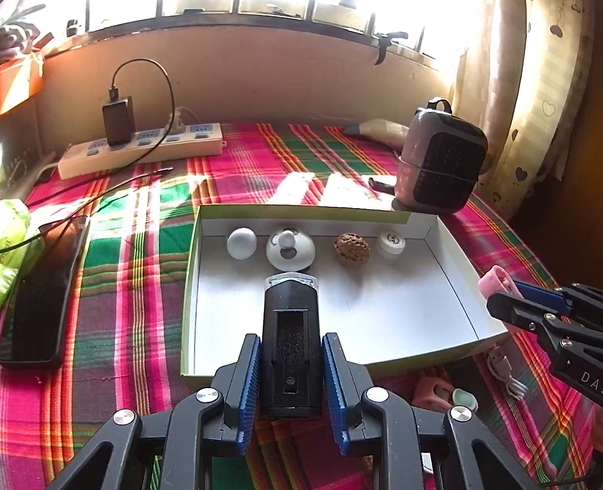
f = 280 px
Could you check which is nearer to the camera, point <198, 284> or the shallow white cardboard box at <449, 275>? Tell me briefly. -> Point <198, 284>.
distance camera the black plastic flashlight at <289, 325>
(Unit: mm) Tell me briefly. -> I'd estimate 111 mm.
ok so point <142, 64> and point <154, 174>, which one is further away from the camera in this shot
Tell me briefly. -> Point <142, 64> sits farther back.
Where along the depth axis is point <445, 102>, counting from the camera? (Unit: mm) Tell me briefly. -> Close to 307 mm.
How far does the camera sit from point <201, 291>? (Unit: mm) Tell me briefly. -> Looks like 198 mm.
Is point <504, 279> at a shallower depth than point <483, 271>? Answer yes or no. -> yes
